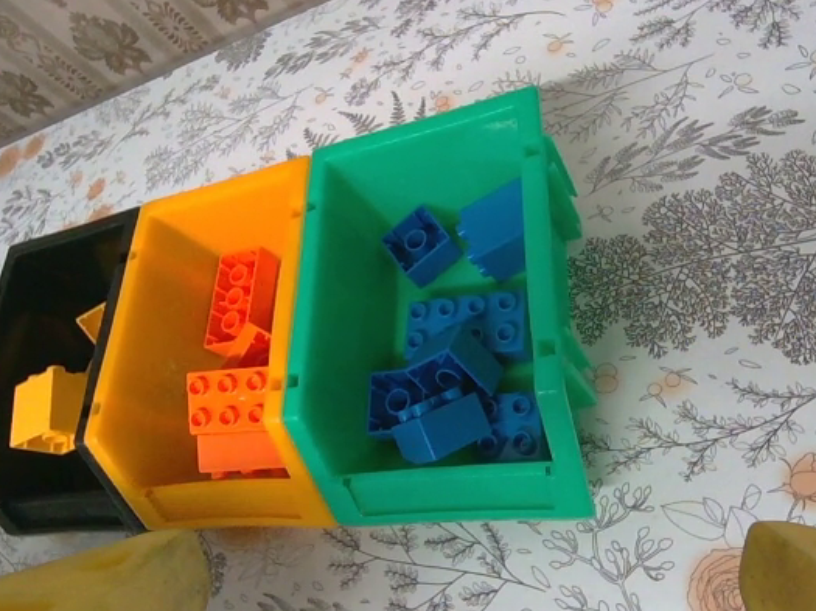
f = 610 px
Question: how much further does the gripper need to advance to be level with the blue lego seen at (421, 246)
(in millimeters) Just the number.
Answer: 244

Question: At what distance from the camera does the yellow-orange lego seen at (48, 397) appear in millimeters? Just the number.
Answer: 346

Question: So how far away from us is the orange-yellow bin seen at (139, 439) in this picture in millimeters? Just the number.
Answer: 317

Question: Give me the side offset to the blue lego seen at (421, 246), measured from the fingertips. (in millimeters) Just the number. Positive means right.
Answer: -23

